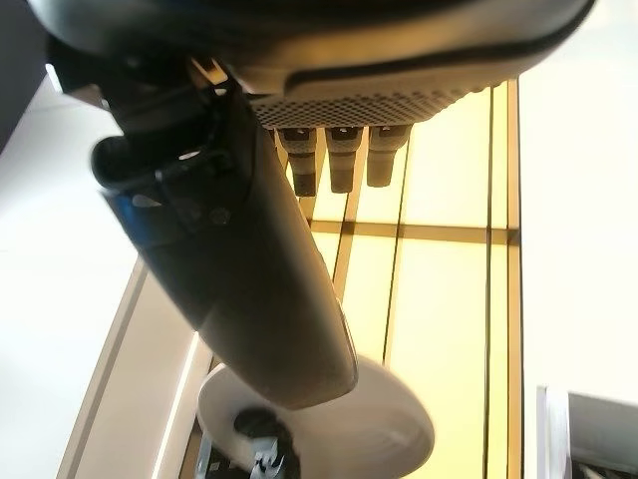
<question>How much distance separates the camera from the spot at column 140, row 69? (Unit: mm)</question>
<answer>46 mm</answer>
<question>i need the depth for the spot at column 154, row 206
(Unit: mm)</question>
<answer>57 mm</answer>
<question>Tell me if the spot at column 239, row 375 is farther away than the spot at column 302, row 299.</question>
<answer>yes</answer>
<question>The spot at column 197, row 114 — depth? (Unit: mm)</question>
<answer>52 mm</answer>
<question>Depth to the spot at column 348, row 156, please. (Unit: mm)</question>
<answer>147 mm</answer>
